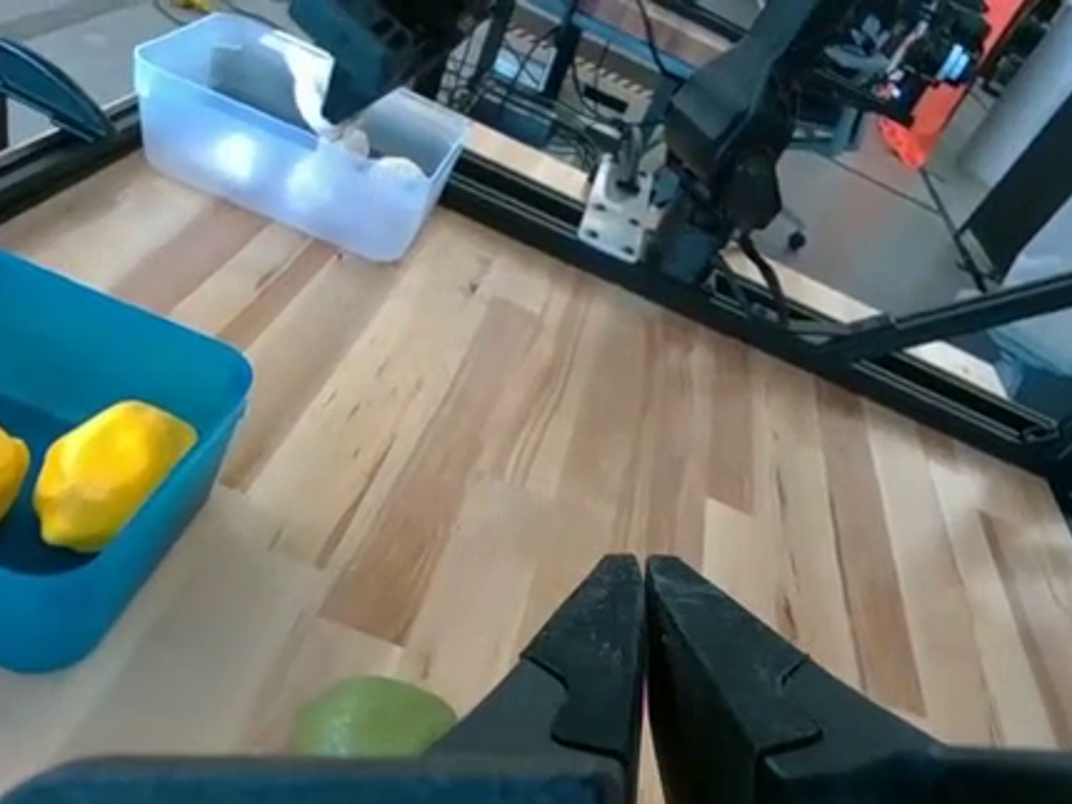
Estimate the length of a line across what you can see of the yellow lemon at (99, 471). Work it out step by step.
Physical size ≈ 5.8 cm
Endpoints: (46, 537), (152, 408)
Apparent size = √((152 - 46)² + (537 - 408)²) = 167 px
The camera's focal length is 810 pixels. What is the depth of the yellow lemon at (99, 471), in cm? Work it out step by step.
Depth = focal length · physical size / apparent size = 810 · 5.8 / 167 = 28.1 cm
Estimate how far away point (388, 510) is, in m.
0.38
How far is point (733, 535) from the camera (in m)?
0.47
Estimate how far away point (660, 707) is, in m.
0.09
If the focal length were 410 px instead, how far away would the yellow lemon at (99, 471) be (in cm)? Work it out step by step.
Depth = focal length · physical size / apparent size = 410 · 5.8 / 167 = 14.2 cm
